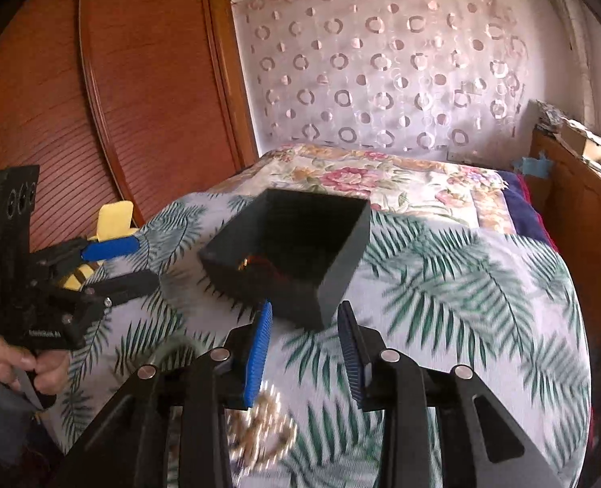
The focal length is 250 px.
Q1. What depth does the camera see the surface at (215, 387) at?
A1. about 2.4 in

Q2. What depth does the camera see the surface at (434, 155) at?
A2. about 66.4 in

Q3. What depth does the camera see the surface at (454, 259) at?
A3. about 9.0 in

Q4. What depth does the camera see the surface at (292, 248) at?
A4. about 11.4 in

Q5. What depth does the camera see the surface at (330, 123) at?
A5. about 74.8 in

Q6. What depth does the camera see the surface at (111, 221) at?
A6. about 20.9 in

